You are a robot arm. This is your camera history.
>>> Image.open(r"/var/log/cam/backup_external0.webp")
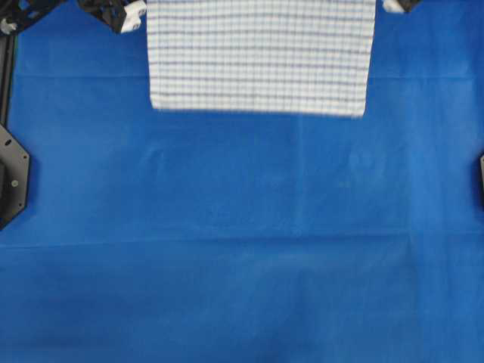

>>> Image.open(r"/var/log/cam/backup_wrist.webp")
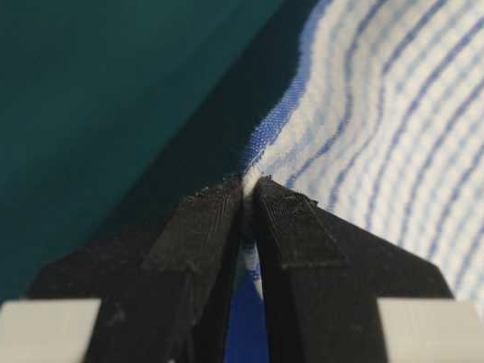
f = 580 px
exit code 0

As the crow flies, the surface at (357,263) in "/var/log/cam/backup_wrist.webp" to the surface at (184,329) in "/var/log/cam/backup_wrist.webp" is 3 centimeters.
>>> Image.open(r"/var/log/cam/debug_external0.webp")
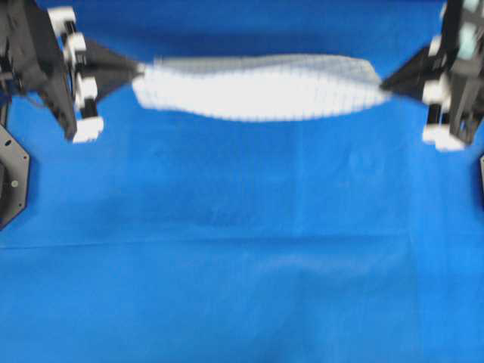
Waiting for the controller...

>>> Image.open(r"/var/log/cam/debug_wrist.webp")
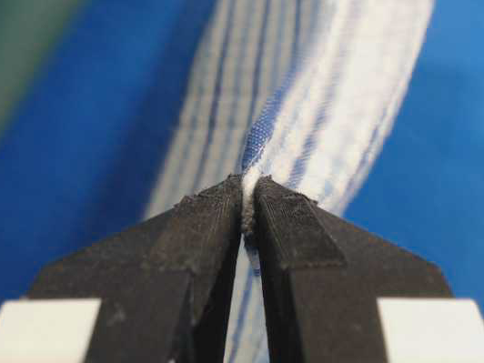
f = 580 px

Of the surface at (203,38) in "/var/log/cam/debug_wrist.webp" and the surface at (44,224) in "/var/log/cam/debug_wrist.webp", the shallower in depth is the surface at (44,224) in "/var/log/cam/debug_wrist.webp".
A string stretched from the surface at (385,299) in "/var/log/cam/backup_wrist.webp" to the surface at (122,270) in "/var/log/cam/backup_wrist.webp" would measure 4 centimeters.
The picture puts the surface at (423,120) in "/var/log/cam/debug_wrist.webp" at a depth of 38 centimeters.
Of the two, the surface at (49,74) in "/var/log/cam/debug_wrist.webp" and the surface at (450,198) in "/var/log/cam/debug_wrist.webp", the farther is the surface at (49,74) in "/var/log/cam/debug_wrist.webp".
